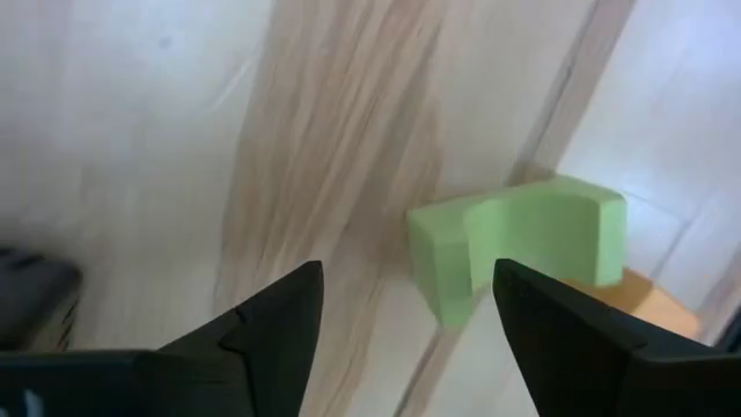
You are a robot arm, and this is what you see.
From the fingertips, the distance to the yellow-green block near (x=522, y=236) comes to 45 millimetres.
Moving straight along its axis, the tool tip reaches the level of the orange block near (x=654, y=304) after 8 millimetres.
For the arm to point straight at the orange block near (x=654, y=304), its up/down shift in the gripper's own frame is 15 millimetres down.
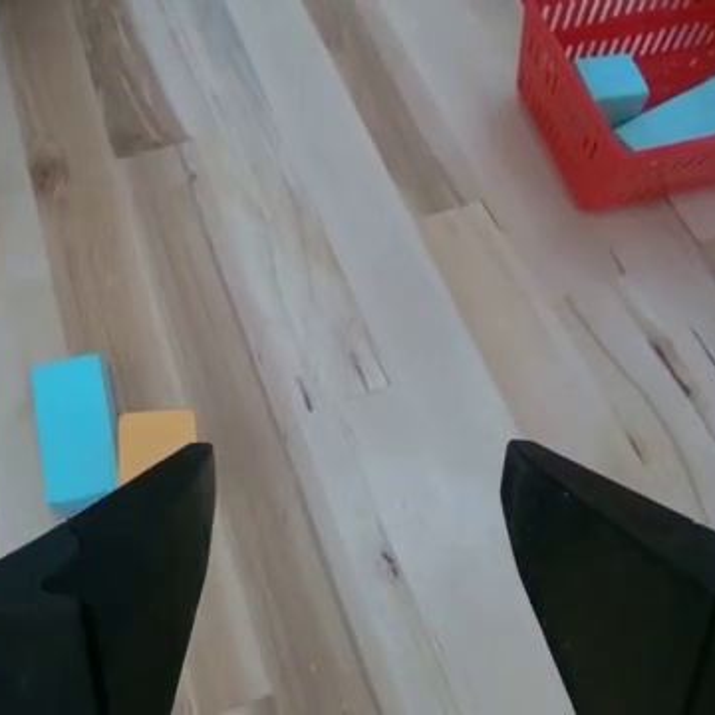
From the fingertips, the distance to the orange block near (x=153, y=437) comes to 146 millimetres.
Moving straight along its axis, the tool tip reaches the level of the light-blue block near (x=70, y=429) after 133 millimetres.
